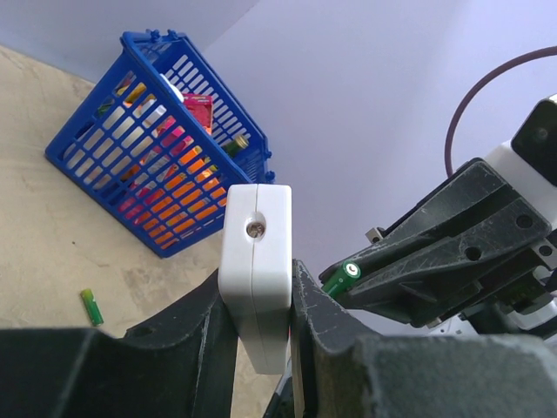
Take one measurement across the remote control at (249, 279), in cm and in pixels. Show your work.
Physical size ≈ 2.0 cm
Endpoints: (218, 279), (291, 279)
Size in the image = 291 - 218 = 73 px
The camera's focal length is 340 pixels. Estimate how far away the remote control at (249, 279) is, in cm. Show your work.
Depth = focal length · physical size / size in the image = 340 · 2.0 / 73 = 9.3 cm
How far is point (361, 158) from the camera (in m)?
0.79
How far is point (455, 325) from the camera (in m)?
0.49
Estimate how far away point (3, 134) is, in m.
0.42
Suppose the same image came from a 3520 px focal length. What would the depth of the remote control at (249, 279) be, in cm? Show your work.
Depth = focal length · physical size / size in the image = 3520 · 2.0 / 73 = 96.4 cm
